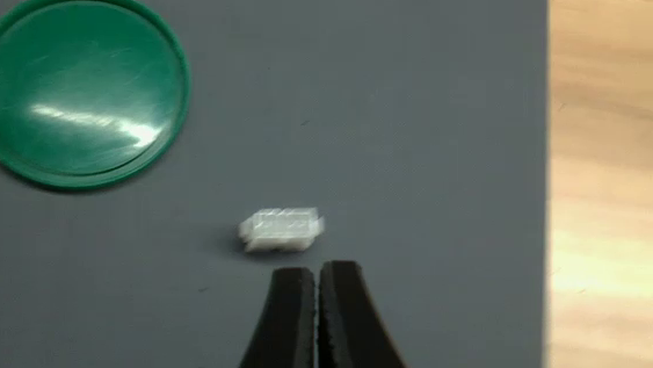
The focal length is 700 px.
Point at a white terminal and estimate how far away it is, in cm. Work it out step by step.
Pixel: (273, 228)
Opposite edges: (239, 229), (323, 229)
Apparent size = 323 - 239 = 84 px
Real size ≈ 3.3 cm
Depth = focal length × real size / apparent size = 700 × 3.3 / 84 = 27.5 cm
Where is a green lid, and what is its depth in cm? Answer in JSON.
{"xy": [79, 79], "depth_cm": 28.8}
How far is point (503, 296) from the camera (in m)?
0.284
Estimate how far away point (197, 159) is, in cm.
28.5
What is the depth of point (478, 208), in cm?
29.6
